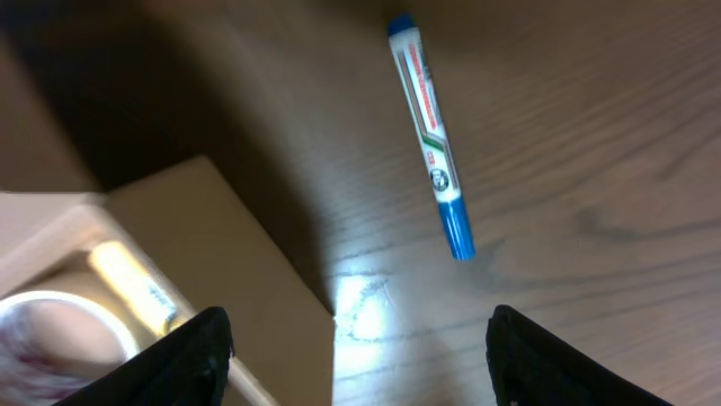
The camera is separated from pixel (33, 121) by 8 in.
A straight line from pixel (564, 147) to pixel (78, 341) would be 13 in long.
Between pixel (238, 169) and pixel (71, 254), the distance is 5 in.
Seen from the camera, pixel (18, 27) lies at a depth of 7 in.
